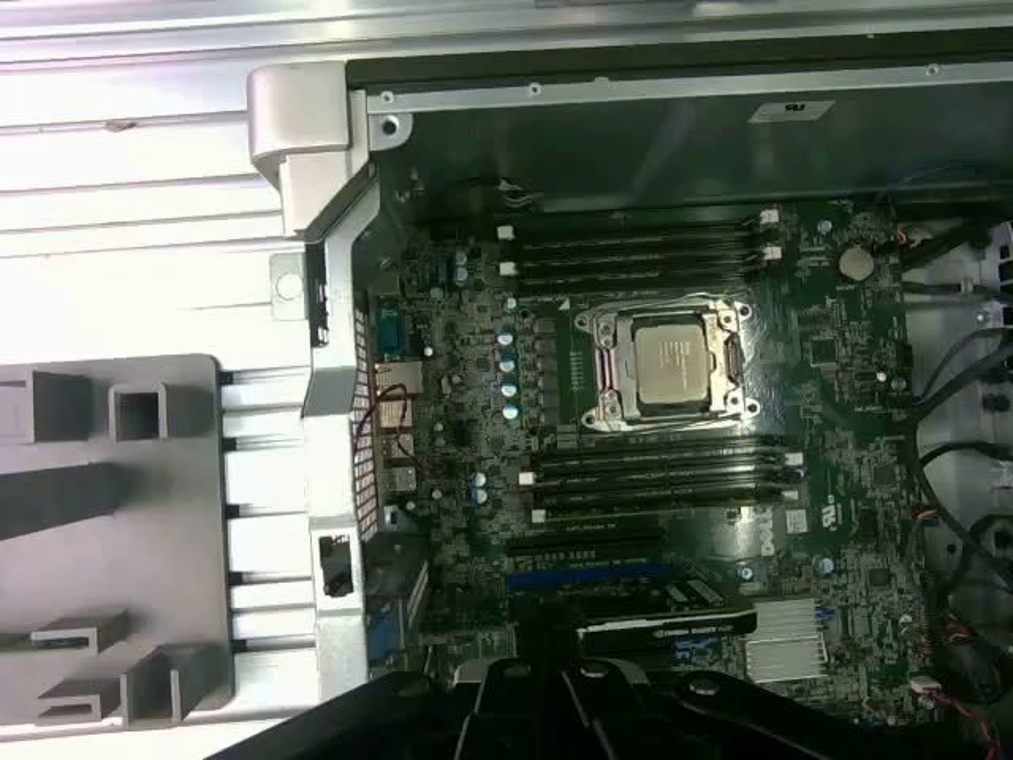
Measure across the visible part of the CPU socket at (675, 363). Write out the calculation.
Actual size ≈ 8.3 cm
Edge pixels: (595, 369), (740, 359)
Size in the image = √((740 − 595)² + (369 − 359)²) = 145 px
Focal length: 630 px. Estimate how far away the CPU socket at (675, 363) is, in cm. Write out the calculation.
Depth = focal length × actual size / size in the image = 630 × 8.3 / 145 = 36.1 cm
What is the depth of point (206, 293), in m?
0.375
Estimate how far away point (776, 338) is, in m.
0.361
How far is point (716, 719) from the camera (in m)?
0.101
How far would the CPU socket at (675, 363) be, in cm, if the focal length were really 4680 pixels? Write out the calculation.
Depth = focal length × actual size / size in the image = 4680 × 8.3 / 145 = 267.9 cm
